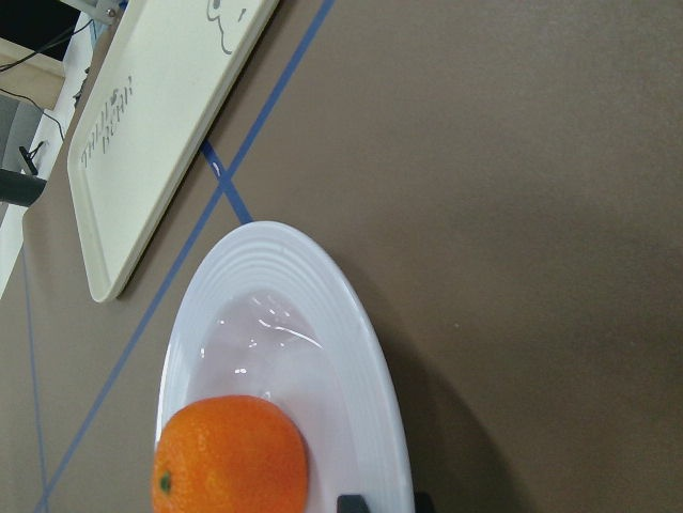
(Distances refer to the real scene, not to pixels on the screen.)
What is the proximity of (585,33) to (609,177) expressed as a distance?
57mm

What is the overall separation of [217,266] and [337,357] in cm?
10.4

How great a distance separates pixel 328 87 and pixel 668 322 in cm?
20.5

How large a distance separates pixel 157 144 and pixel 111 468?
0.273 metres

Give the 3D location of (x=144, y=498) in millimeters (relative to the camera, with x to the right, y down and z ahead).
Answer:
(-141, 174, 356)

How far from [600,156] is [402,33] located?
0.402 feet

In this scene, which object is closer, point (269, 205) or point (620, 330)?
point (620, 330)

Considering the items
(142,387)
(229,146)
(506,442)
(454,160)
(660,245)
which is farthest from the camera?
(142,387)

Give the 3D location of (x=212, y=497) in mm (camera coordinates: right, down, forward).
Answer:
(-48, 90, 184)

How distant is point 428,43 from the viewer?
232 millimetres

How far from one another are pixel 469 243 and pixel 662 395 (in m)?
0.083

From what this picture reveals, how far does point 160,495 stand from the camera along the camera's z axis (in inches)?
7.57

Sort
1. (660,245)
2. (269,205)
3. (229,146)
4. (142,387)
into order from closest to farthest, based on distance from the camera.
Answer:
(660,245), (269,205), (229,146), (142,387)

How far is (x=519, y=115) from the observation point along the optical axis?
19.2 centimetres

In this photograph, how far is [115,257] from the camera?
45.5 centimetres

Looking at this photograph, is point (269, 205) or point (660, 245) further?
point (269, 205)

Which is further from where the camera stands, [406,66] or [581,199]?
[406,66]

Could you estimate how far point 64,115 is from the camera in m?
1.122

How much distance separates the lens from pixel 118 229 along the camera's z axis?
0.463 metres

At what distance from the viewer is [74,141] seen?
0.586 metres

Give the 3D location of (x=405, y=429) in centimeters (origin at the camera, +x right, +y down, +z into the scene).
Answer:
(2.7, 7.2, 20.7)

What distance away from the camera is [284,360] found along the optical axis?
0.231m

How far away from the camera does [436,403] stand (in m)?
0.199
